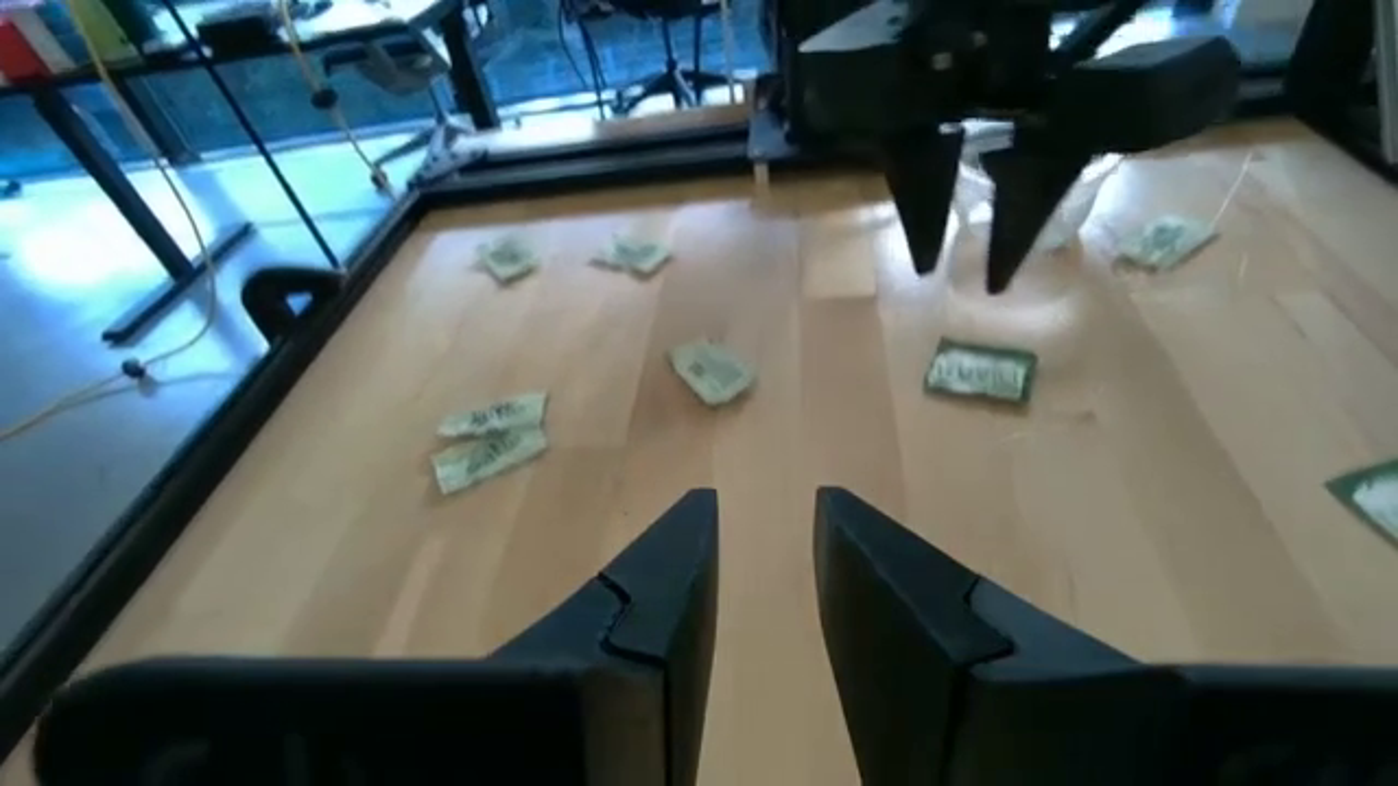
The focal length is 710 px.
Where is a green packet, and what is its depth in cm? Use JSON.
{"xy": [977, 372], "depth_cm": 38.1}
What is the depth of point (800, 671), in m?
0.271
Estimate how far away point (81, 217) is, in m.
3.084
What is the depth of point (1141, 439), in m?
0.329
